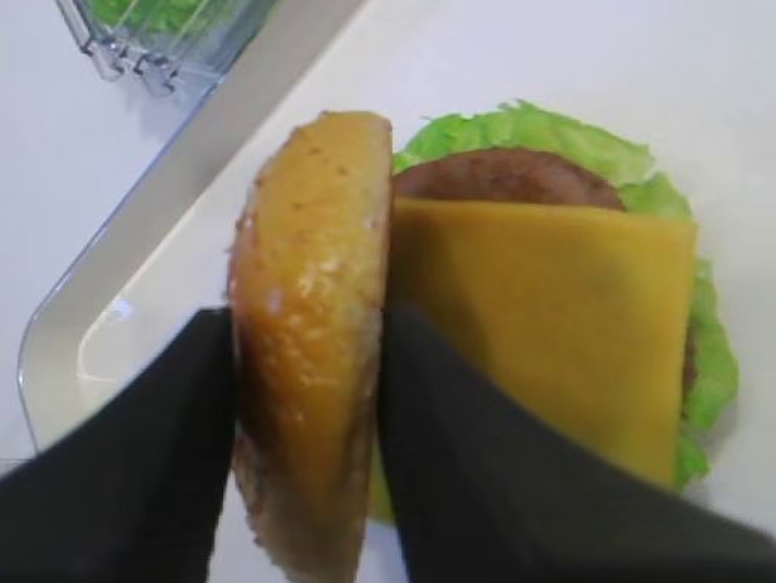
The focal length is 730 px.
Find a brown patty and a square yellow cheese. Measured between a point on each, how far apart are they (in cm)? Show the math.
Brown patty: pixel (499, 176), depth ≈ 17.3 cm
Square yellow cheese: pixel (552, 319), depth ≈ 16.2 cm
Gap in the image plane ≈ 3.3 cm
Depth gap = 17.3 - 16.2 = 1.1 cm
Straight-line distance = √(gap in the image plane² + depth gap²) = √(3.3² + 1.1²) = 3.5 cm
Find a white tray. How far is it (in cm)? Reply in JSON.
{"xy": [74, 358], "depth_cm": 35.1}
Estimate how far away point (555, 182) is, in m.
0.167
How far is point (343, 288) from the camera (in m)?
0.108
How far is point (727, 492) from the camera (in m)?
0.180
